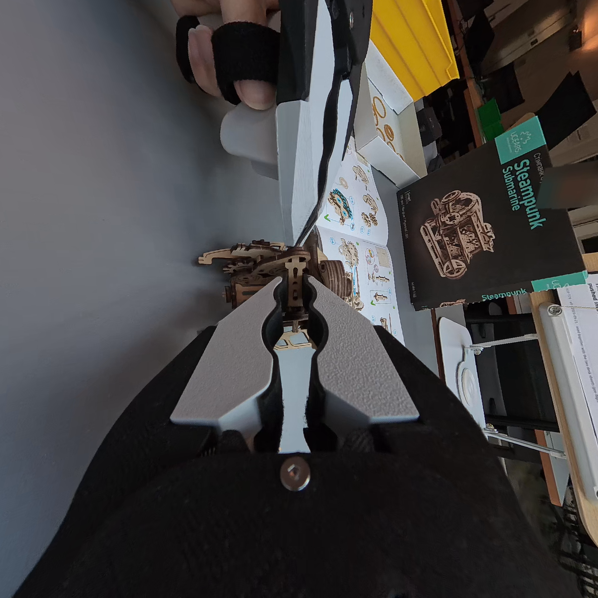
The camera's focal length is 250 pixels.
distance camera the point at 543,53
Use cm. 398.9
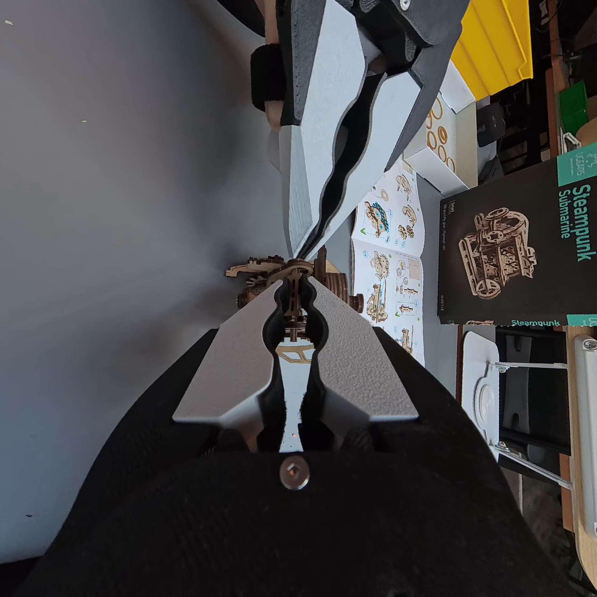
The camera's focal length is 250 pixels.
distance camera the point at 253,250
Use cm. 19.6
